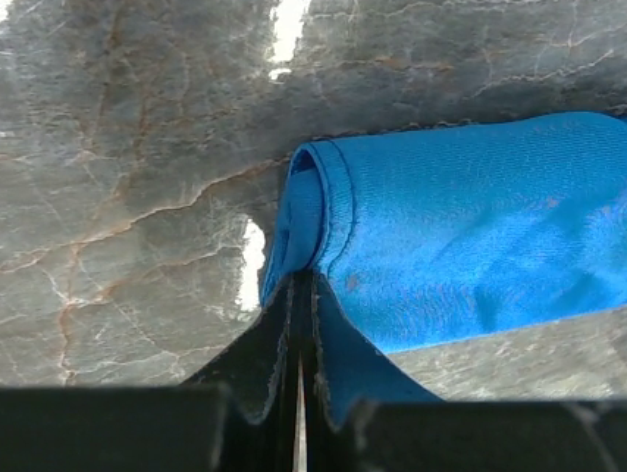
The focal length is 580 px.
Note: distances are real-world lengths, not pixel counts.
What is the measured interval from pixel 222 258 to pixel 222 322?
0.030 meters

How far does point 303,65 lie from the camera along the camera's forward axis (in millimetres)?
116

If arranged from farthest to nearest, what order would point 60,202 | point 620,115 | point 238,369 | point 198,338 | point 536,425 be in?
point 198,338
point 620,115
point 60,202
point 238,369
point 536,425

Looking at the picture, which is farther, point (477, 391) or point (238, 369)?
point (477, 391)

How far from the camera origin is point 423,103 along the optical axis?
13.2 cm

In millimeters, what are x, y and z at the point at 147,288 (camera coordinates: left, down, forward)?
(45, 14, 155)

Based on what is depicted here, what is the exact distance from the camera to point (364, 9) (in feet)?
0.360

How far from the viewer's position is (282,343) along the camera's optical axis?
0.099 metres

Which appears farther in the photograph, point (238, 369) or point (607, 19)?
point (607, 19)

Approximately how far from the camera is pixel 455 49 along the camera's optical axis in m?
0.122

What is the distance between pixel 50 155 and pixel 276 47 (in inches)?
1.99

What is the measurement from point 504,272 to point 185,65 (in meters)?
0.108

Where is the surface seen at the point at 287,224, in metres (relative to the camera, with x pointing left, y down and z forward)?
(0.007, -0.003, 0.142)

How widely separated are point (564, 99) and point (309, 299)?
0.082 metres

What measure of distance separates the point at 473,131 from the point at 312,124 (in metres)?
0.040

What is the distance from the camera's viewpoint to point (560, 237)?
157mm

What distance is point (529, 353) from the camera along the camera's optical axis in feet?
0.848

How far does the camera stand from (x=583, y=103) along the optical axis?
0.479 feet

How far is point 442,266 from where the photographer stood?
0.158 m

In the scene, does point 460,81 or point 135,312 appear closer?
point 460,81

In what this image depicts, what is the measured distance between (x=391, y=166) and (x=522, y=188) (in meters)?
0.035

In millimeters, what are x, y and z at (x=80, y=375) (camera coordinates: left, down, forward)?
(72, 43, 177)

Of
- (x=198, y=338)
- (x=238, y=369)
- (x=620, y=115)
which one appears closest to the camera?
(x=238, y=369)
